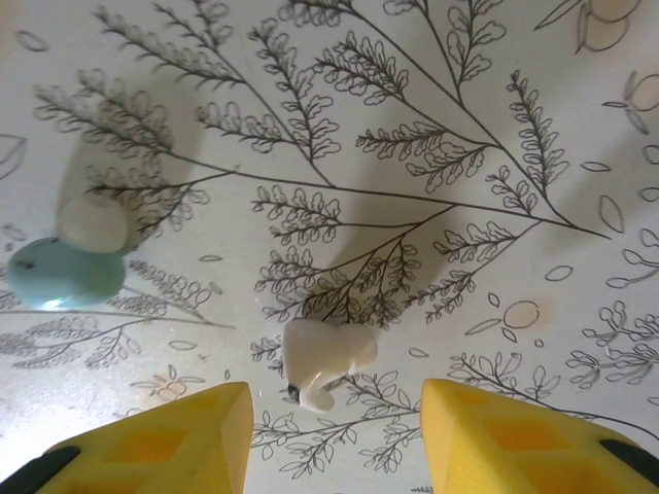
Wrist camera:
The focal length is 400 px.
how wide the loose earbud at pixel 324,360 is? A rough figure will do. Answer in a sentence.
A grasp on the loose earbud at pixel 324,360 requires a jaw opening of about 0.02 m.
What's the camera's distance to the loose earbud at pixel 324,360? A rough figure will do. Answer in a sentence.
The depth of the loose earbud at pixel 324,360 is 0.09 m.
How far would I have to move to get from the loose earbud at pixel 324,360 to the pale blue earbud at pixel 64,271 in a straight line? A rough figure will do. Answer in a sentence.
The vector from the loose earbud at pixel 324,360 to the pale blue earbud at pixel 64,271 has a length of 0.06 m.
